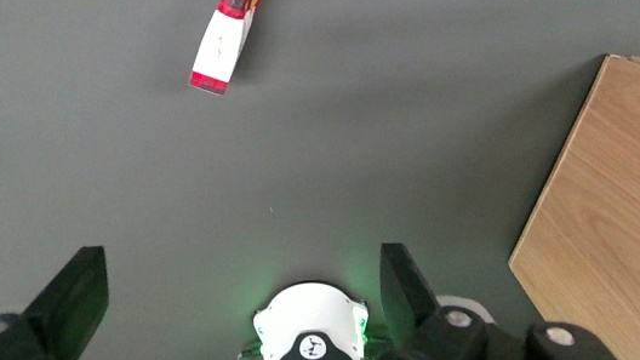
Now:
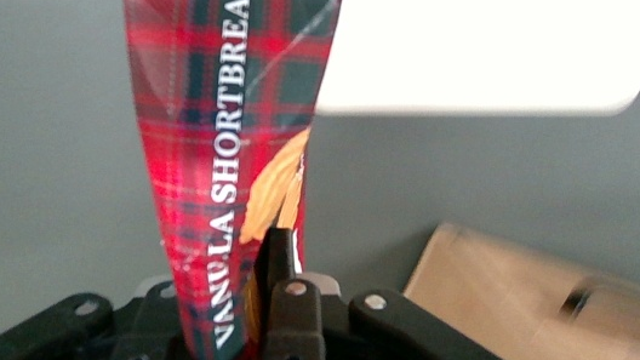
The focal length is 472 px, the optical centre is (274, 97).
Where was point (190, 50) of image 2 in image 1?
moved
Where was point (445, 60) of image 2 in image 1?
out of view
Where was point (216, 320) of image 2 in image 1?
moved
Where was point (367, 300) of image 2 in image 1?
on the gripper
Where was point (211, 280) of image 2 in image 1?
moved
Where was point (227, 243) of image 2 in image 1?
moved
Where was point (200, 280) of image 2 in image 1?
moved
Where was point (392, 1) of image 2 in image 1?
out of view
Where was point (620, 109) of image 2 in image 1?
out of view
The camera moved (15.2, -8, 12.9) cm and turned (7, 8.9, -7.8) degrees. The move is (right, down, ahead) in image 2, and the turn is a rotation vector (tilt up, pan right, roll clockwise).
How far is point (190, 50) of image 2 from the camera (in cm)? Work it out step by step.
In image 1: it moved, so can't triangulate
Estimated depth ~ 7.6 cm
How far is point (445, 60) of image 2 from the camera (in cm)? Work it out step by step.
In image 1: out of view, so can't triangulate
Estimated depth ~ 48.8 cm
